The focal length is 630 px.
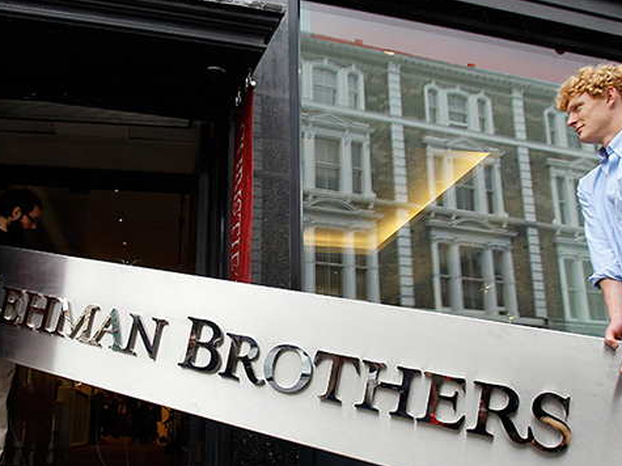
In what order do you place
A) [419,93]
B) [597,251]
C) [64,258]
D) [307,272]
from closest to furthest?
1. [597,251]
2. [64,258]
3. [307,272]
4. [419,93]

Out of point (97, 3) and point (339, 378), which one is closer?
point (339, 378)

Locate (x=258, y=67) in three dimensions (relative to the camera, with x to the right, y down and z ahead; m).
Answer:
(-0.34, -1.08, 4.10)

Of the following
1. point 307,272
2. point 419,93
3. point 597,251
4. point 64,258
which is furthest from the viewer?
point 419,93

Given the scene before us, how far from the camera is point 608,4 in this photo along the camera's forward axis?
536 cm

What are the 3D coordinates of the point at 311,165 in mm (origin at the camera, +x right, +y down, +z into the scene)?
(-3, -445, 4193)

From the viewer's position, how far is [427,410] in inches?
100

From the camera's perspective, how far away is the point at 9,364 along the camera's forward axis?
11.9 feet

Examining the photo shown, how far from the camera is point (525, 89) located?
16.5 feet

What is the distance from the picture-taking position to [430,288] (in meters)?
4.22

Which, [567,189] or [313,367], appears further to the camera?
[567,189]

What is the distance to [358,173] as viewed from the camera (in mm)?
4348

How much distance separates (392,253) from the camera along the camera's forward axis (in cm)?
422

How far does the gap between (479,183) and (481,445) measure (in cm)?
253

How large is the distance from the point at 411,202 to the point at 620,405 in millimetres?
2318

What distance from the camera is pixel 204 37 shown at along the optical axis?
3364mm

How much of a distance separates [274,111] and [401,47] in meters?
1.35

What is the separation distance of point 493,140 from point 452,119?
13.6 inches

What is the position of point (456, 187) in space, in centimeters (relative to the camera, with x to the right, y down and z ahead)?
(102, -32, 454)

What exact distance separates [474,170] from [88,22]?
2.83 m

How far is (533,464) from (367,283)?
5.99 feet

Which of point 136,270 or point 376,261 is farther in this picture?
point 376,261

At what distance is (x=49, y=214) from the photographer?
26.5ft
